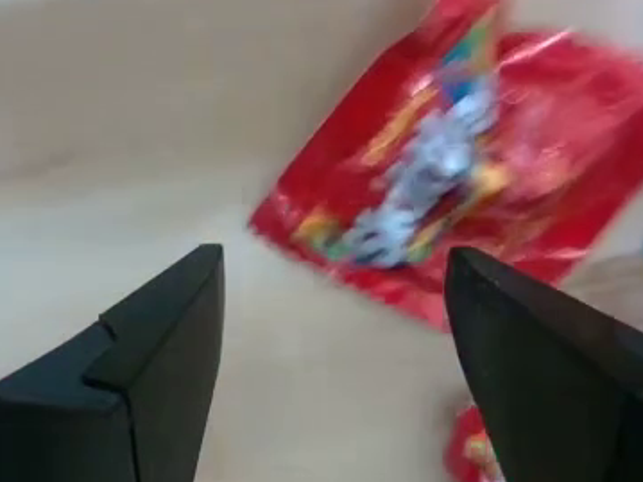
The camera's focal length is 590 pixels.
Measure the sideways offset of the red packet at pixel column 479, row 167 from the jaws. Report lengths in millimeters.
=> right by 29 mm
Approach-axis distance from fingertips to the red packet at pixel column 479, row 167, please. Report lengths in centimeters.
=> 2.5 cm
